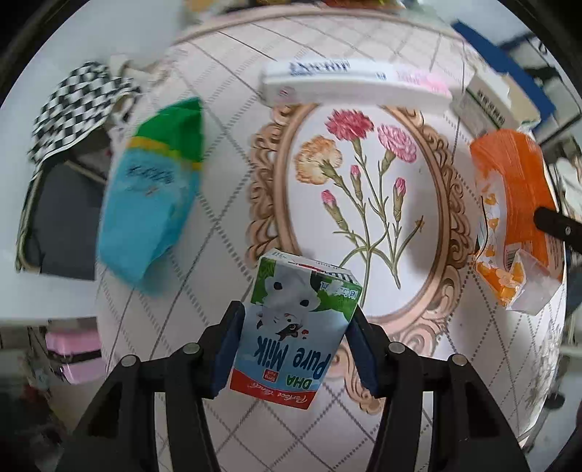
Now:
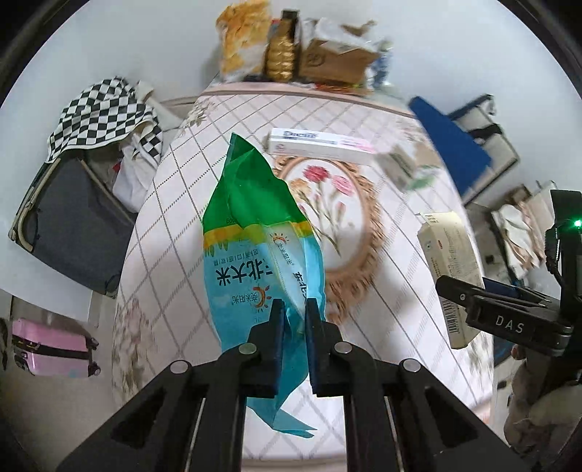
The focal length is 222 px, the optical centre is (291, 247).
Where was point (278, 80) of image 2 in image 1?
[273, 3]
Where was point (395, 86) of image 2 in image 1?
[431, 5]
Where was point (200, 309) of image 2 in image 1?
hidden
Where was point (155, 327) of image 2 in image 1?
hidden
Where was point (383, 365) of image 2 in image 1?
on the gripper
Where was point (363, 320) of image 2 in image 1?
hidden
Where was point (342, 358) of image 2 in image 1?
on the gripper
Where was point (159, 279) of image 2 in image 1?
[133, 334]
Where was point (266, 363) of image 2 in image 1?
on the gripper
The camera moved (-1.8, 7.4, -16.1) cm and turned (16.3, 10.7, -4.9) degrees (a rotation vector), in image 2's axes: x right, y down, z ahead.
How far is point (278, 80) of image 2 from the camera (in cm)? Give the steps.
Same point in image 1: (273, 3)
Lens distortion: too large to triangulate
Estimated depth ~ 55.2 cm
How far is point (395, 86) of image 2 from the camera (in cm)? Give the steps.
Same point in image 1: (431, 5)
Lens distortion: too large to triangulate
Estimated depth ~ 68.5 cm
